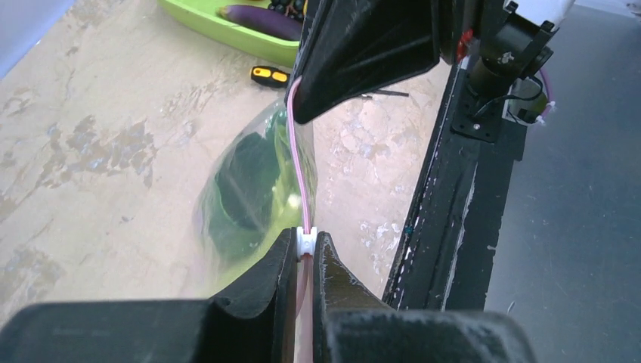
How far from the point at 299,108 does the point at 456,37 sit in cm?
8.0

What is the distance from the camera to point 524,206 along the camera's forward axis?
0.46 metres

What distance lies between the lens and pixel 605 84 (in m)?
0.54

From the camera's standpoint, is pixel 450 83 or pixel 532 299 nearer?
pixel 532 299

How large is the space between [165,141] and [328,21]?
0.44 metres

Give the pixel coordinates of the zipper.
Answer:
[305,206]

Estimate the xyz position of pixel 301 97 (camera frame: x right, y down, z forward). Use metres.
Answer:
(-0.011, -0.043, 0.164)

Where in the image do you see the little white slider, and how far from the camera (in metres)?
(306, 240), 0.130 metres

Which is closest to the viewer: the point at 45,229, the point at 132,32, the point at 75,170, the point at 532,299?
the point at 532,299

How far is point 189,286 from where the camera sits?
42.3 centimetres

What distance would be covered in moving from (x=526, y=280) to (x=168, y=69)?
635mm

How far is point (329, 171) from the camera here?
48.5 cm

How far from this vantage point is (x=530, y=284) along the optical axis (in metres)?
0.42

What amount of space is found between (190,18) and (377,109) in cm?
33.9

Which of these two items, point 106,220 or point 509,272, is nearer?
point 509,272

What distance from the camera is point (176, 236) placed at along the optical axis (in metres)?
0.45

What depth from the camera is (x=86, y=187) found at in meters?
0.47

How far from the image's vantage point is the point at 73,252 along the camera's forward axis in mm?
439

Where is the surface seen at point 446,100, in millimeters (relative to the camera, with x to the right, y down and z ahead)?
(199, -135, 532)
